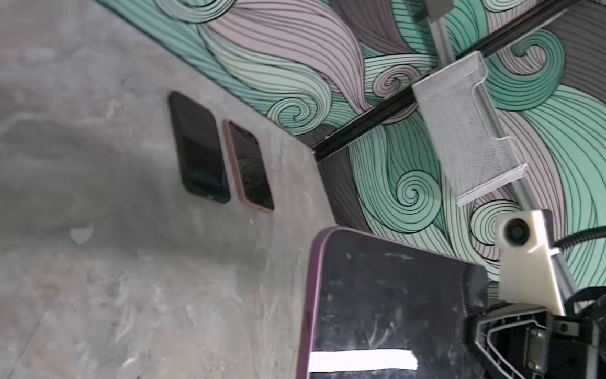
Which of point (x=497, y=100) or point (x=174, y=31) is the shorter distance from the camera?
Point (x=174, y=31) is closer.
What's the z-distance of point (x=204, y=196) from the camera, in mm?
Looks like 504 mm.
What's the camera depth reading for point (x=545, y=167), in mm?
Estimated at 681 mm.
